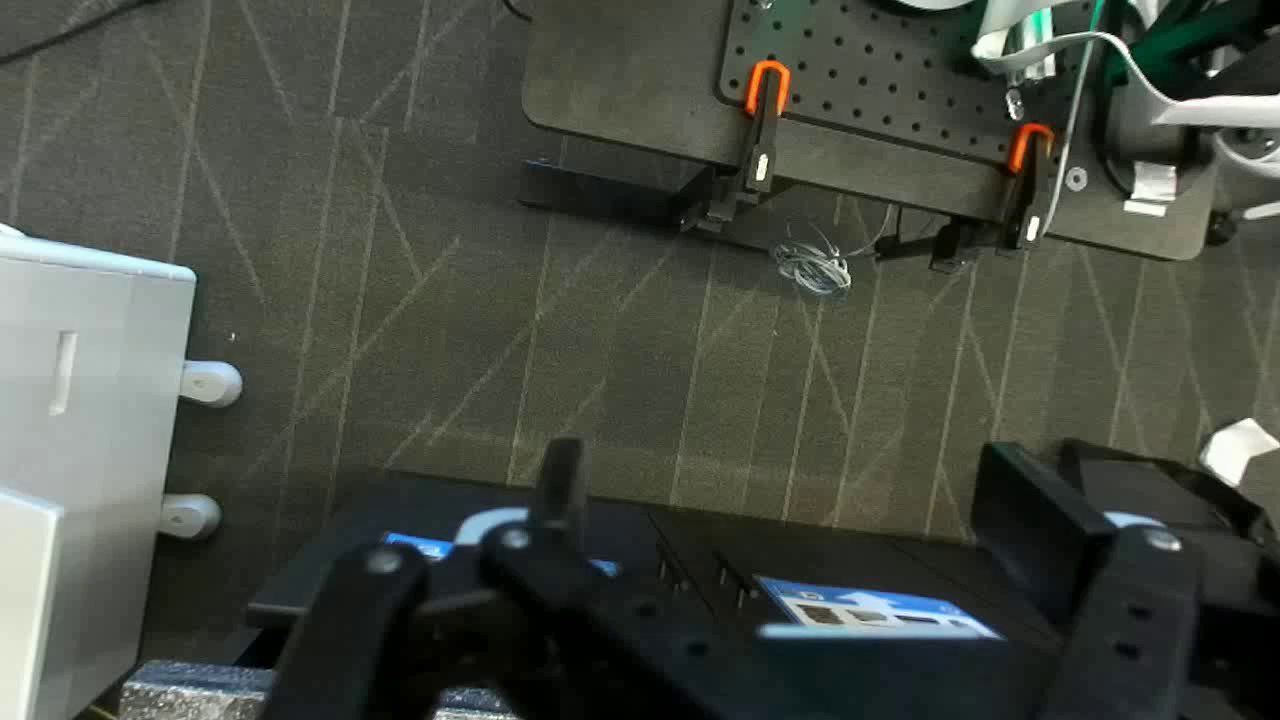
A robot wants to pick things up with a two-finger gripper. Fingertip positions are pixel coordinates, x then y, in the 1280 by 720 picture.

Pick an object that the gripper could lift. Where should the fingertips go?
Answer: [[729, 118], [783, 135]]

